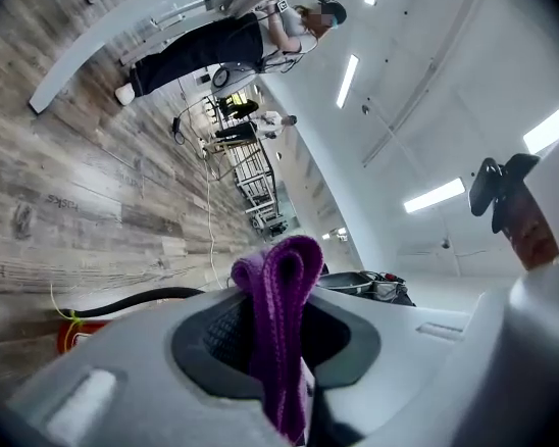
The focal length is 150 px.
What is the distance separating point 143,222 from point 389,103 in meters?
3.978

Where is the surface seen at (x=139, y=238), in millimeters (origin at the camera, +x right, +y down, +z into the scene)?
(-538, 69, 467)

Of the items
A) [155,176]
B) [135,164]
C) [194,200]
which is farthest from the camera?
[194,200]

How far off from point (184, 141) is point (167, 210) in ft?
2.810

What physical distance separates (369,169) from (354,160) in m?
0.530

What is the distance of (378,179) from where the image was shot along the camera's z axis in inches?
131.96

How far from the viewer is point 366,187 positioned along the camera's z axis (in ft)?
12.174

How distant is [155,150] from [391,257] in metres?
4.668

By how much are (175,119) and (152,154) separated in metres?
0.482

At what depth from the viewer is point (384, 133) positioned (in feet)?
8.494

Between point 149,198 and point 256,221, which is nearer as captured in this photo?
point 149,198

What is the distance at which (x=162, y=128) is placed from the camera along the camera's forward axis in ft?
2.631

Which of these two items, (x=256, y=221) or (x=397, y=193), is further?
(x=256, y=221)

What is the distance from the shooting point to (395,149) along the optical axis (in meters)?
2.539

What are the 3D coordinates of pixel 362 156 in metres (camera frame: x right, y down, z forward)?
(2.212, -1.715, 3.598)

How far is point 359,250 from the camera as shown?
134.30 inches

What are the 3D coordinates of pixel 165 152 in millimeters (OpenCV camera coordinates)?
(-752, -460, 807)

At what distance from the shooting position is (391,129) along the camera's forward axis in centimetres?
243.8

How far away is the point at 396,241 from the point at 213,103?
18.190ft

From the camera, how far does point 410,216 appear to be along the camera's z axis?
2.724 m

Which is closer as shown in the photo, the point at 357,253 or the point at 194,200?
the point at 194,200

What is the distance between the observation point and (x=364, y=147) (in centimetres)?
336.6

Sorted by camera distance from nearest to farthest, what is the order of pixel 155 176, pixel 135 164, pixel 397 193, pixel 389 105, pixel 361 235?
pixel 135 164
pixel 155 176
pixel 389 105
pixel 397 193
pixel 361 235
